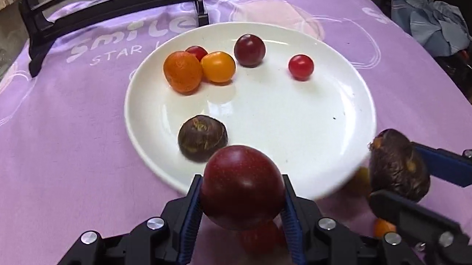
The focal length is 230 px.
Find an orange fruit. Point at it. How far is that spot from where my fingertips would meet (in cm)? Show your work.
Where the fingertips would meet: pixel (239, 184), depth ≈ 13.1 cm
Orange fruit: pixel (183, 72), depth ≈ 21.6 cm
Forward = object depth - fingertip depth = 21.6 - 13.1 = 8.5 cm
Right of the fingertips ≈ -5.6 cm
Down from the fingertips ≈ -8.8 cm
Straight-line distance = √(forward² + right² + down²) = √(8.5² + (-5.6)² + (-8.8)²) = 13.5 cm
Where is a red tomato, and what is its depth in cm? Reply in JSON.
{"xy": [199, 52], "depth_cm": 24.7}
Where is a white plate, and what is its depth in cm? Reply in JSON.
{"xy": [316, 127], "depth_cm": 22.0}
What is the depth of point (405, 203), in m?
0.080
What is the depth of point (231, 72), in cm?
24.3
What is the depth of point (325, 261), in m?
0.063
